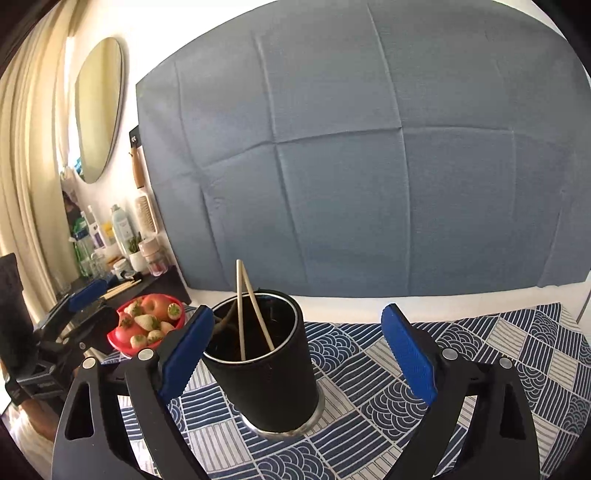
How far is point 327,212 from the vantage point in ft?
1.25

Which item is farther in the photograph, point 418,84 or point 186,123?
point 186,123

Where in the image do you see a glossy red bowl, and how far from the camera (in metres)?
(113, 340), 0.295 metres

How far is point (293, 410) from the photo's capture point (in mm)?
196

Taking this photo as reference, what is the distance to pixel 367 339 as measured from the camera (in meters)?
0.34

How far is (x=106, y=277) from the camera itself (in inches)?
22.43

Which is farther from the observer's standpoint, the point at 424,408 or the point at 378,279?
the point at 378,279

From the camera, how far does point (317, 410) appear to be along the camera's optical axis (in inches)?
9.26

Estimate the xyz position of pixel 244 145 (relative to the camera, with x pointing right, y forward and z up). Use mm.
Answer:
(-91, 376, 181)

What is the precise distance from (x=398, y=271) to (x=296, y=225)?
0.21m

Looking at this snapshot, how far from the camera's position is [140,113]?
0.42 metres

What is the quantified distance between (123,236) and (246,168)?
0.50 metres

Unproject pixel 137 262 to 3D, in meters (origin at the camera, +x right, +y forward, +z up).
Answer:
(-0.464, 0.553, -0.050)

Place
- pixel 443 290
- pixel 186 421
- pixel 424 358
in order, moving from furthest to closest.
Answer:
pixel 443 290
pixel 186 421
pixel 424 358

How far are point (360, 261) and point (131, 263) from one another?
63.5 cm

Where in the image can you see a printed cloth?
(369, 436)

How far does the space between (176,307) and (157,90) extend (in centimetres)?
50.6

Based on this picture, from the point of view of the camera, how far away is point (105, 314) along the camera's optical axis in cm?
11.5

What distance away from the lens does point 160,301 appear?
38.4 cm
